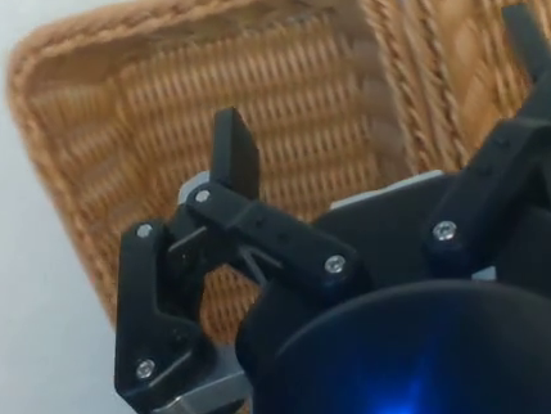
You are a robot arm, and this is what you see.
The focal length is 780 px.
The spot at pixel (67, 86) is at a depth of 401 mm.
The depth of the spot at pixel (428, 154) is 368 mm.
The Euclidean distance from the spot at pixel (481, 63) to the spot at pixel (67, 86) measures 210 mm.
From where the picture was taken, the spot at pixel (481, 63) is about 388 mm away.
